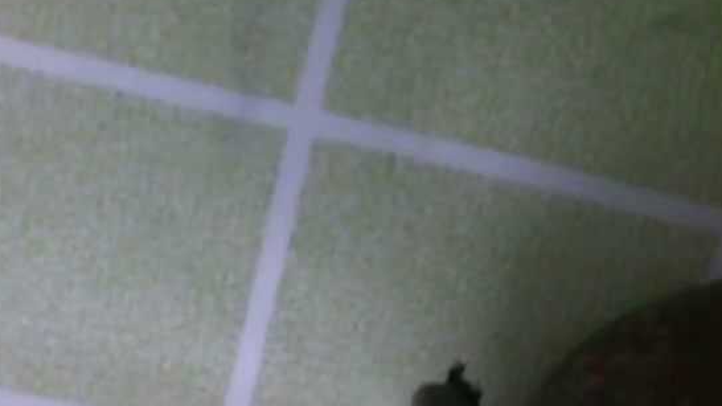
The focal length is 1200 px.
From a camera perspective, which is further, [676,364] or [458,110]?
[458,110]

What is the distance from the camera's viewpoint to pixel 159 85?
0.126 meters

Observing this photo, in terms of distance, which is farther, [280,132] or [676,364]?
[280,132]

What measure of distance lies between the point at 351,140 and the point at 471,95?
0.014 metres

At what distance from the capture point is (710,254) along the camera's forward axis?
132mm

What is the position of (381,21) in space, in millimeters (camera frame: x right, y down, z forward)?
(2, -19, 124)

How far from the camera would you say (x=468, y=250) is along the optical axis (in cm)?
13.2

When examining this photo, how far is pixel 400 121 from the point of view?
0.127 meters

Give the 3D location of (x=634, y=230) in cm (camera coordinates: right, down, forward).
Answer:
(3.0, 0.3, 13.1)

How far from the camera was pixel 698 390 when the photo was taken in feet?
0.308

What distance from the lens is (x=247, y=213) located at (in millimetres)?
130

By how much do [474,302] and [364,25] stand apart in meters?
0.033

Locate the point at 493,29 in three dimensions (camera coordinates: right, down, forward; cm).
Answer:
(1.4, -1.8, 12.5)

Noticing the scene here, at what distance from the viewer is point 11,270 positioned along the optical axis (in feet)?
0.432

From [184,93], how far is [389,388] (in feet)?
0.133

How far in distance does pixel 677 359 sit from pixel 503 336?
3.8 cm

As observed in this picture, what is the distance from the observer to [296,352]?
5.31 inches

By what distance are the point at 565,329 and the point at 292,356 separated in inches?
1.20

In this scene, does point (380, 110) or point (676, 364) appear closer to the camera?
point (676, 364)

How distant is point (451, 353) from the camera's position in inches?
5.31
